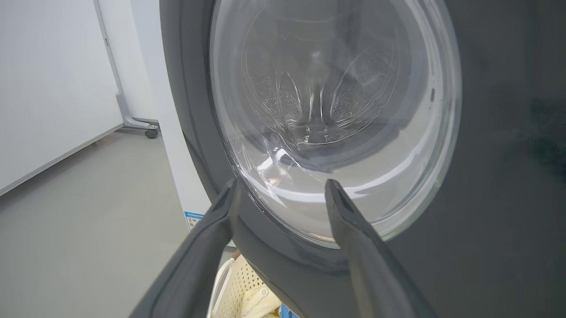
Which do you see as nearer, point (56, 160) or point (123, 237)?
point (123, 237)

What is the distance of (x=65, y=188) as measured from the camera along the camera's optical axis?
75.6cm

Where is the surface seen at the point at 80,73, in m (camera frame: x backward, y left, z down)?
(-0.848, 0.812, -0.326)

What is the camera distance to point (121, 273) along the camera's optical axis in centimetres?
51.6

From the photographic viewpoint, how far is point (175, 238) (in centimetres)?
60.9

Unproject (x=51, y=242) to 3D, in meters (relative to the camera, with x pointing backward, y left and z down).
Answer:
(-0.571, 0.636, 0.245)

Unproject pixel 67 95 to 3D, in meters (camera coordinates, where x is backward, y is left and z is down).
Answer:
(-0.811, 0.830, -0.227)

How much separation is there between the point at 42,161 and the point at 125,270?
59.2 cm

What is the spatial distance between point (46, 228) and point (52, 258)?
0.137 meters

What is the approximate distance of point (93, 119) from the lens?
0.937 metres

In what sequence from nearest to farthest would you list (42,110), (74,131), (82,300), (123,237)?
(82,300) → (123,237) → (42,110) → (74,131)

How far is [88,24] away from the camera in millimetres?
847

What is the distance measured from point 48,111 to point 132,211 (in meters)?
0.501

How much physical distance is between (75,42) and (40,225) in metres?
0.683

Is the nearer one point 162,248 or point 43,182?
point 162,248

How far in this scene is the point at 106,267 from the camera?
526 millimetres

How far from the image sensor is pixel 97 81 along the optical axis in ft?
3.043

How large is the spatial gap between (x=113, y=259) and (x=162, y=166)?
422 mm

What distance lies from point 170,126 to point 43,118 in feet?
2.358

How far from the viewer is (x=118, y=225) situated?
63.5cm

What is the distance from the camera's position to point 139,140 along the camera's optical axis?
42.59 inches

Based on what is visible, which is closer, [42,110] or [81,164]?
[42,110]

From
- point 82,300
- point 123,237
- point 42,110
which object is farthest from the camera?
point 42,110
